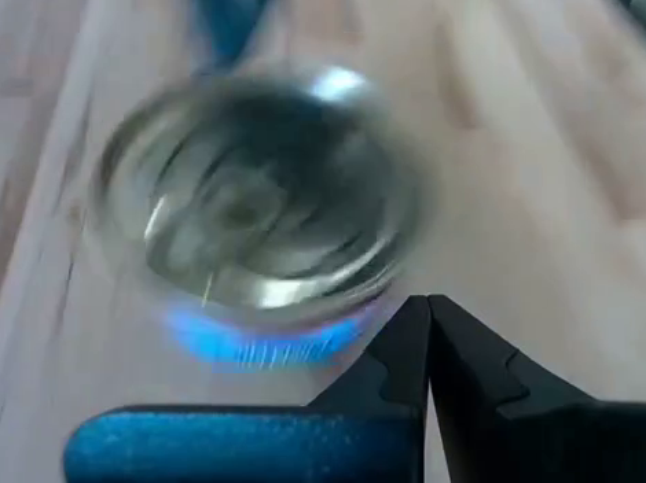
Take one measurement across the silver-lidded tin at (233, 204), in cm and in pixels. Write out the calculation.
Actual span: about 11.7 cm
Endpoints: (94, 217), (423, 187)
Span in pixels = sqrt((423 - 94)^2 + (217 - 187)^2) = 330 px
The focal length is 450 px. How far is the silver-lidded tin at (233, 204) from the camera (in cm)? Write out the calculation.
Distance = focal length * actual span / span in pixels = 450 * 11.7 / 330 = 16.0 cm
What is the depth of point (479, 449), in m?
0.066
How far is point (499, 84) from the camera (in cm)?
22.9
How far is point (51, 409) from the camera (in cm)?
11.5
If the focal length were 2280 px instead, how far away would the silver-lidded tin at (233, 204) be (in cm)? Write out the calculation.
Distance = focal length * actual span / span in pixels = 2280 * 11.7 / 330 = 80.8 cm
